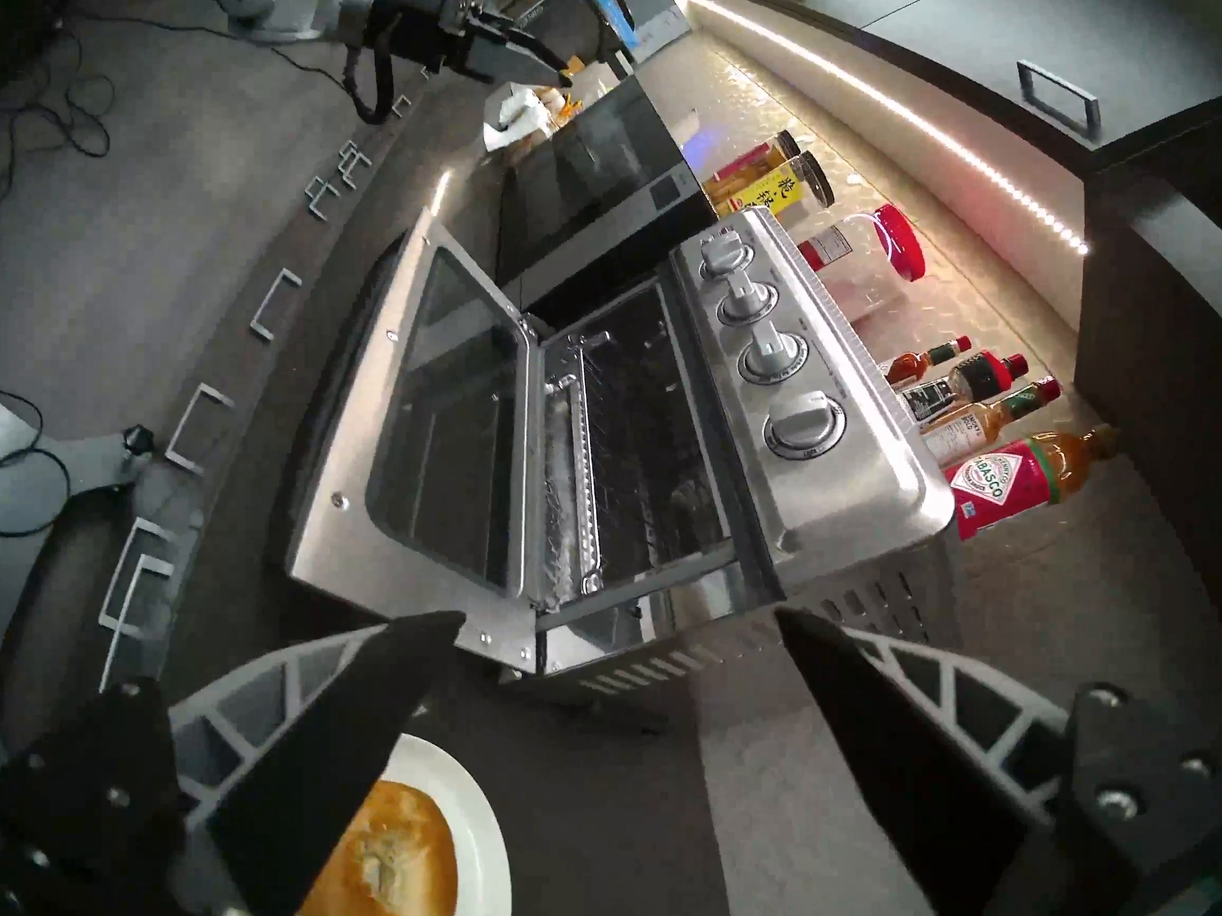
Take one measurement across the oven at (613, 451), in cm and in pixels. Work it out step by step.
Physical size ≈ 34.4 cm
Edge pixels: (318, 453), (925, 450)
Size in pixels = √((925 - 318)² + (453 - 450)²) = 607 px
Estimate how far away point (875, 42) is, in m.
0.57
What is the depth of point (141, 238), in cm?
105.9
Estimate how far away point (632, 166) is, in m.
0.62
